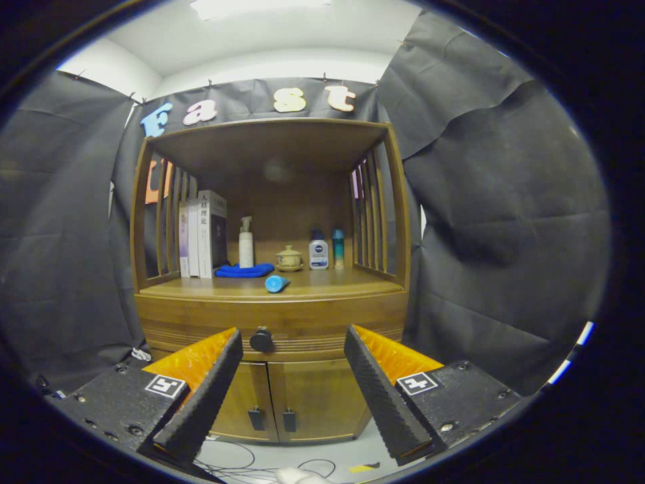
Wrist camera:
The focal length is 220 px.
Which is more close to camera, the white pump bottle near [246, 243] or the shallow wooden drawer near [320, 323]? Comparing how far the white pump bottle near [246, 243] and the shallow wooden drawer near [320, 323] are from the camera, the nearer is the shallow wooden drawer.
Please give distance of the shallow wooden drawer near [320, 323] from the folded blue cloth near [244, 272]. Between the shallow wooden drawer near [320, 323] and the folded blue cloth near [244, 272], the distance is 289 millimetres.
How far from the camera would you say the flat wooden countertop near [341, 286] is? The z-distance from the camera to the flat wooden countertop near [341, 286] is 431 millimetres.
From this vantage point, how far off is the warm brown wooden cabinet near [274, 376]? From the lens, the warm brown wooden cabinet near [274, 376] is about 329 millimetres away.
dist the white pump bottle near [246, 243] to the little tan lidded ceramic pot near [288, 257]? Straight-line distance, the white pump bottle near [246, 243] to the little tan lidded ceramic pot near [288, 257]: 145 millimetres.
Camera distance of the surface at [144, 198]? The z-distance from the camera to the surface at [144, 198] is 335 millimetres.
